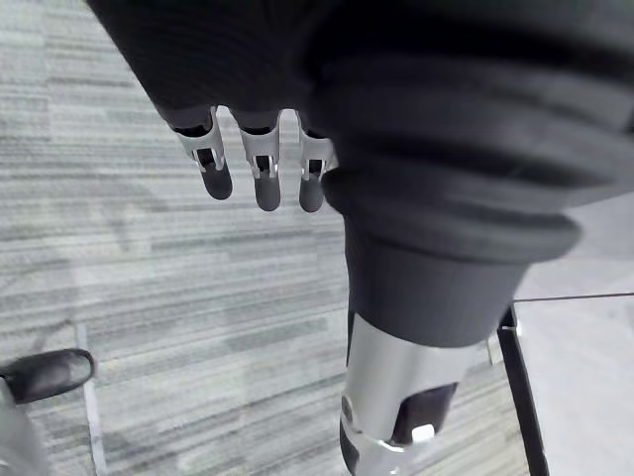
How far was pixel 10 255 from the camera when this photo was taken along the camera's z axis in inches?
19.31

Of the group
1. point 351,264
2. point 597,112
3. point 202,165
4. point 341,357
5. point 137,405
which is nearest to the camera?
point 597,112

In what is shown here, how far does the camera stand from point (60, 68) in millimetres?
568

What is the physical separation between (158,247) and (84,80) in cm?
35.6

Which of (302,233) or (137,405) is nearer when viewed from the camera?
(137,405)

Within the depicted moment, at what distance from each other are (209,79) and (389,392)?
0.08 meters

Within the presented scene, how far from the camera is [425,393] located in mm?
61

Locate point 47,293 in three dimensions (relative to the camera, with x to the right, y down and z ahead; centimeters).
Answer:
(-46.9, 8.0, 50.2)

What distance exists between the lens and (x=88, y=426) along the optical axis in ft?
1.57

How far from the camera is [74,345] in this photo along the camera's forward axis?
0.51 metres

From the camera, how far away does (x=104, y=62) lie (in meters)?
0.60

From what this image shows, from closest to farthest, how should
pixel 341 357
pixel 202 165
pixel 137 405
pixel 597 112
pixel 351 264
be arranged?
pixel 597 112, pixel 351 264, pixel 202 165, pixel 137 405, pixel 341 357

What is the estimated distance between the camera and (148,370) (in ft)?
1.72

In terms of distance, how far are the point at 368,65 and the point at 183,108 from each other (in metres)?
0.07

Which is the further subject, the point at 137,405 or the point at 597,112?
the point at 137,405

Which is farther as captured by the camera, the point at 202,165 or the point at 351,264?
the point at 202,165

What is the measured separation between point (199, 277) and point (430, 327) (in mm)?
596

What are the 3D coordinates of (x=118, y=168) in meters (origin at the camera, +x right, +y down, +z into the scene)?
(-0.396, -0.148, 0.575)

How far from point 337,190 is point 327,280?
0.66 metres

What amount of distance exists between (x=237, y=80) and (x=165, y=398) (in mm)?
617

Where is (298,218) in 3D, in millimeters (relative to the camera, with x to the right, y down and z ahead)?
(-63, -64, 705)

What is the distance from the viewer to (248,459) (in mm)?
571

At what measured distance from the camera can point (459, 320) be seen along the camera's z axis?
0.05m
